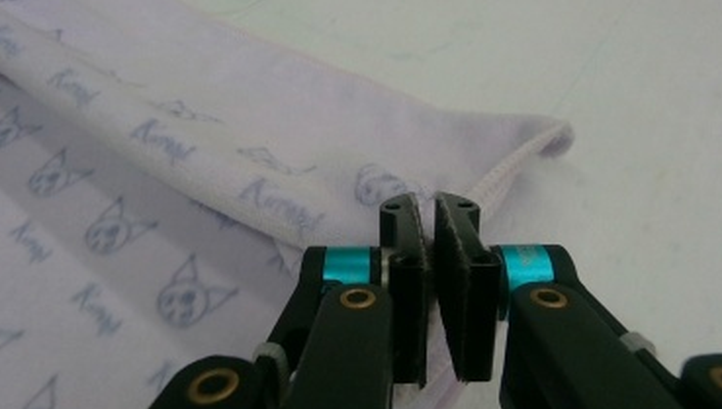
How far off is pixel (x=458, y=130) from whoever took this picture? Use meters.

Approximately 0.189 meters.

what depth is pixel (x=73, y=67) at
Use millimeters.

Pixel (x=73, y=67) sits about 213 millimeters away.

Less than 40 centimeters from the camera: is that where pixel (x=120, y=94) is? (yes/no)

Yes.

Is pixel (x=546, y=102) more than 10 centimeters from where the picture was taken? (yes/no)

Yes.

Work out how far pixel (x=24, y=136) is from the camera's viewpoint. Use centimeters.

Pixel (x=24, y=136) sits about 23.4 centimeters away.

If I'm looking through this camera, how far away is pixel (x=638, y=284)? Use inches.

About 5.9 inches.

